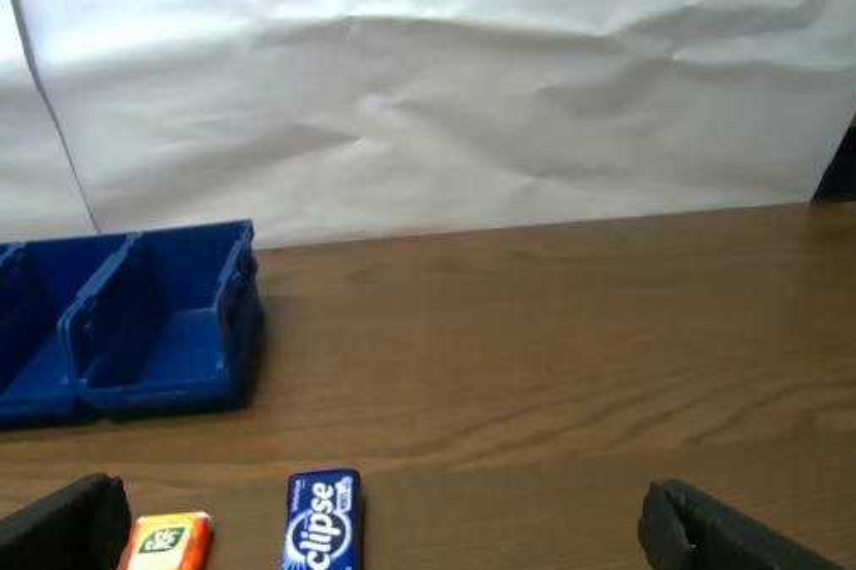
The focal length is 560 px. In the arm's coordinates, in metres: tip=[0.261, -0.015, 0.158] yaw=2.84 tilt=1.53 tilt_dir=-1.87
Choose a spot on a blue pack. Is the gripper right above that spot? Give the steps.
Blue pack: pixel (322, 538)
Going straight down, the gripper lands: below the image
Error right in the image ~ -0.046 m
Error up in the image ~ 0.098 m
Image right, in the arm's axes = (cos(yaw), sin(yaw)) = (cos(2.84), sin(2.84)) = (-0.955, 0.297)
Image up, in the arm's axes = (-sin(yaw), cos(yaw)) = (-0.297, -0.955)
Move = error right * image right + error up * image up = -0.046 * (-0.955, 0.297) + 0.098 * (-0.297, -0.955) = (0.015, -0.107) m
Goal = tip + move = (0.261, -0.015) + (0.015, -0.107) = (0.276, -0.122) m
Length of the move = sqrt(0.015**2 + (-0.107)**2) = 0.108 m
Lined up (within 0.02 m)? 0.108 >= 0.02, so no
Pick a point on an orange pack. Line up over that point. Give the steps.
Orange pack: pixel (161, 569)
Going straight down, the gripper lands: below the image
Error right in the image ~ -0.122 m
Error up in the image ~ 0.089 m
Image right, in the arm's axes = (cos(yaw), sin(yaw)) = (cos(2.84), sin(2.84)) = (-0.955, 0.297)
Image up, in the arm's axes = (-sin(yaw), cos(yaw)) = (-0.297, -0.955)
Move = error right * image right + error up * image up = -0.122 * (-0.955, 0.297) + 0.089 * (-0.297, -0.955) = (0.090, -0.121) m
Goal = tip + move = (0.261, -0.015) + (0.090, -0.121) = (0.351, -0.136) m
Length of the move = sqrt(0.090**2 + (-0.121)**2) = 0.151 m
Lined up before moving (within 0.02 m)? 0.151 >= 0.02, so no
